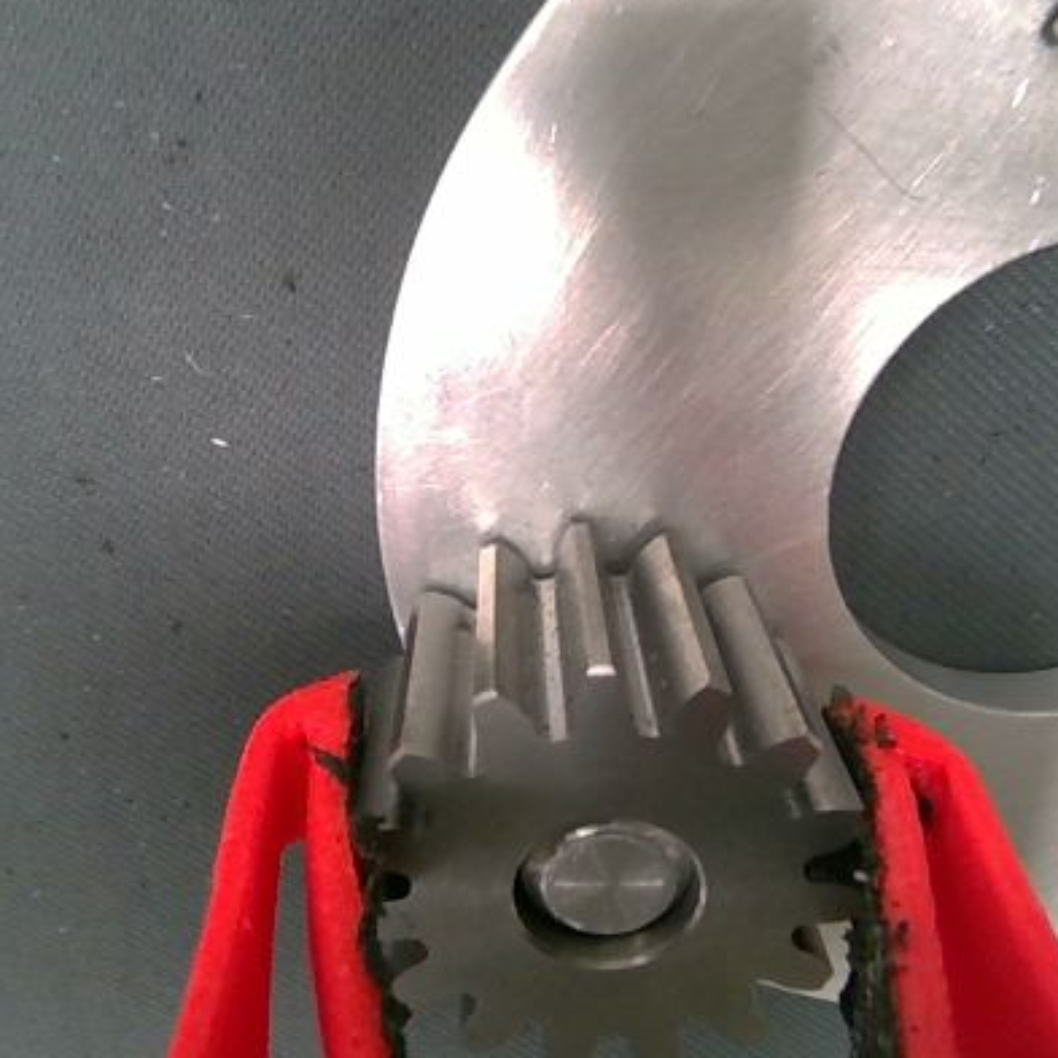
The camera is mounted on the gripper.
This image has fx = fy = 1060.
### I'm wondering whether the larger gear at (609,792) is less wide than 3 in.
Yes

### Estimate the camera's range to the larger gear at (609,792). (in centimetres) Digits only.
8.1

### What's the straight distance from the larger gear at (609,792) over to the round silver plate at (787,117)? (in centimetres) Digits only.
5.8

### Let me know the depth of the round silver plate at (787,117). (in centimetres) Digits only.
9.0

